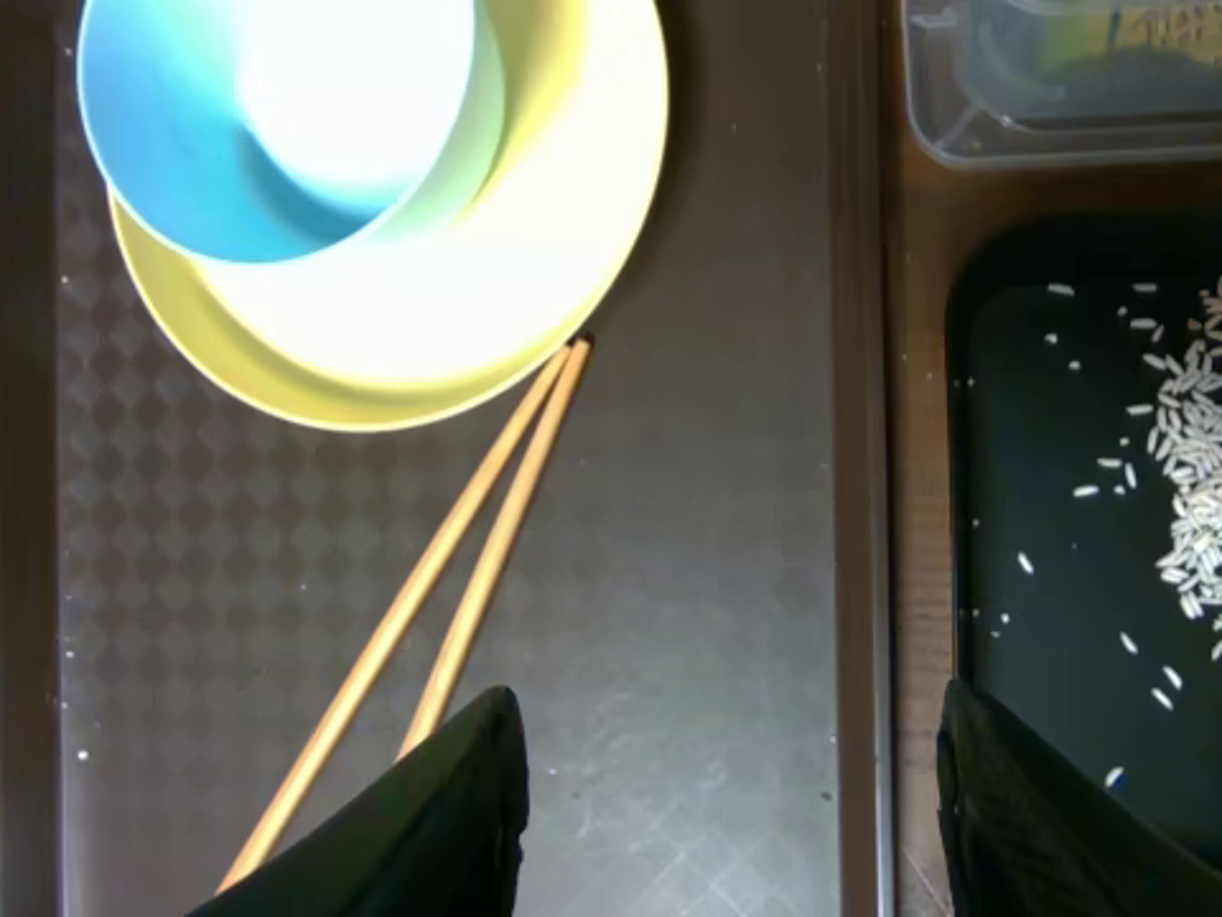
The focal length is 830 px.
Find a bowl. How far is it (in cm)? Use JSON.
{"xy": [296, 115], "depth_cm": 27.1}
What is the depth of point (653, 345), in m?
0.25
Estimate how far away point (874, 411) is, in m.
0.24
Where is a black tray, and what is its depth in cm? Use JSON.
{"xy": [1037, 416], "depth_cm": 23.1}
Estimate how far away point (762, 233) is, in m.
0.24
